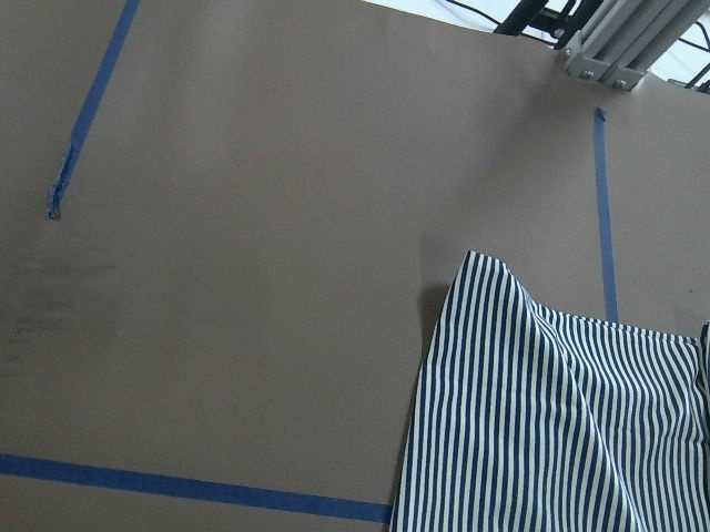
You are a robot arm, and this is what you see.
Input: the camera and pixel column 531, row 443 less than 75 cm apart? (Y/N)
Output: Y
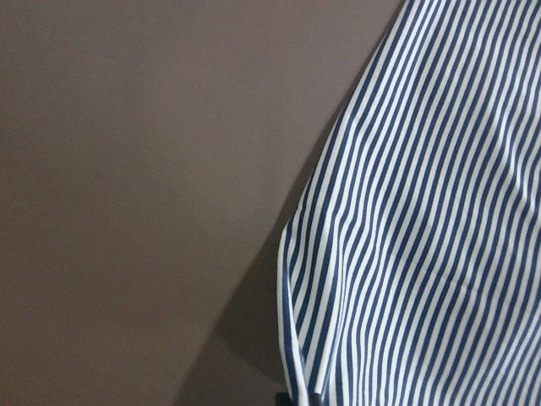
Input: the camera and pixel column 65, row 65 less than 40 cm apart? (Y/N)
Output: Y
